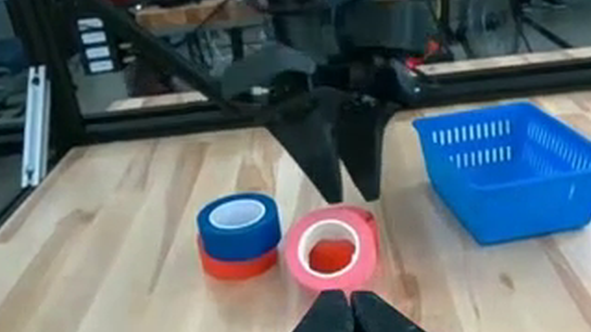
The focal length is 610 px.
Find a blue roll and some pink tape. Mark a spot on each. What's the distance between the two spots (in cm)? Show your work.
Blue roll: at (238, 217), depth ≈ 46.0 cm
Pink tape: at (339, 223), depth ≈ 43.6 cm
Offset across the image ≈ 7.6 cm
Depth offset = 46.0 − 43.6 = 2.4 cm
Distance = √(offset across the image² + depth offset²) = √(7.6² + 2.4²) = 8.0 cm
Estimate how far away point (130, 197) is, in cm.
62.0
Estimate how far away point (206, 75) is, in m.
0.767
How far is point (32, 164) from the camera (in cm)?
69.7
